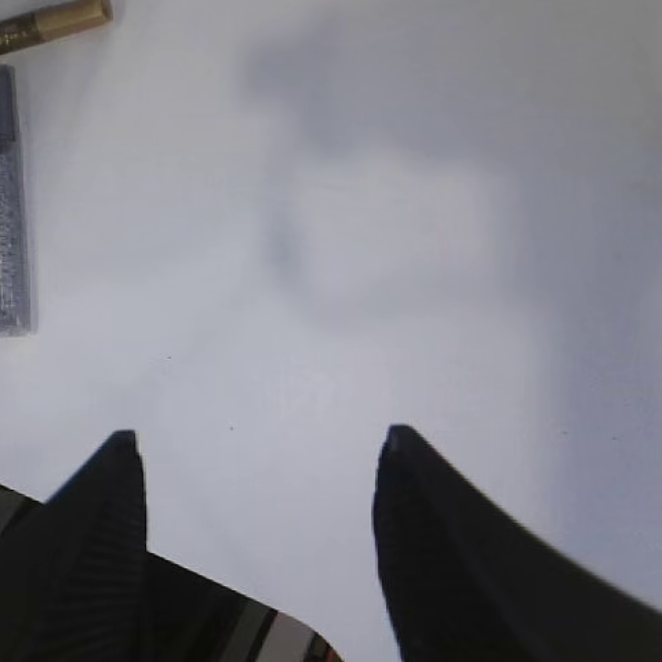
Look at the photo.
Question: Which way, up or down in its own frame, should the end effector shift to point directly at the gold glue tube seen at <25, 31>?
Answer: Up.

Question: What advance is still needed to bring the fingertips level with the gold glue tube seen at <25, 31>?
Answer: 0.251 metres.

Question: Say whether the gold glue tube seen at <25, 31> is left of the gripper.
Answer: Yes.

